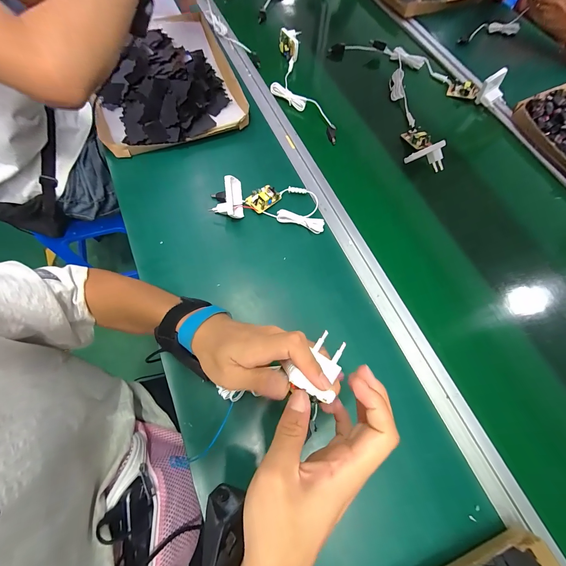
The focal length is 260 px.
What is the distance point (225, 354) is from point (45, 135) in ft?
2.343

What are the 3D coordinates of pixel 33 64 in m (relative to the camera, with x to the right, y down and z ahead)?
(-0.309, -0.272, 0.328)

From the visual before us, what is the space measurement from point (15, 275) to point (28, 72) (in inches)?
10.75

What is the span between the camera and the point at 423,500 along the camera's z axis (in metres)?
0.301

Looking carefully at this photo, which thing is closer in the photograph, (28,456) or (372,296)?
(28,456)

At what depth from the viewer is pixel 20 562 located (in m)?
0.197

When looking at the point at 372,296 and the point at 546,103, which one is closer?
the point at 372,296

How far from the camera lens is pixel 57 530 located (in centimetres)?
23.4

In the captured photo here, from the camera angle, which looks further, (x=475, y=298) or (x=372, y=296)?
(x=475, y=298)

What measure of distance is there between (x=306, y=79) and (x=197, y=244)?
2.603 feet

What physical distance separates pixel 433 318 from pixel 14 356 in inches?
29.93

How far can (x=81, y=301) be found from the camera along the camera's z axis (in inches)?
12.39

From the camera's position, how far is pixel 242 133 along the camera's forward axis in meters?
0.504

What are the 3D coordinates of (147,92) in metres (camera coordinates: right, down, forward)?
(-0.257, -0.362, 0.501)

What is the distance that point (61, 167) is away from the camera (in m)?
0.626

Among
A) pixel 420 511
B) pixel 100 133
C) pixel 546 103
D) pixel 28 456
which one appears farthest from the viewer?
pixel 546 103

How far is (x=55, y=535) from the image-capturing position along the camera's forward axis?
0.758 feet

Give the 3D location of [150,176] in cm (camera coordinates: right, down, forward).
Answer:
(-22.8, -18.3, 45.4)

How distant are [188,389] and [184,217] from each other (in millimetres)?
263

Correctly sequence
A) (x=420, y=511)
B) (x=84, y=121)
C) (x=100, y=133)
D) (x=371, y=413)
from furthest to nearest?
(x=84, y=121), (x=100, y=133), (x=420, y=511), (x=371, y=413)

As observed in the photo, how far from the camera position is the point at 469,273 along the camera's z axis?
2.001 feet

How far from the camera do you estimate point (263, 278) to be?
16.35 inches

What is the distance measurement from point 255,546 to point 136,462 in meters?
0.259
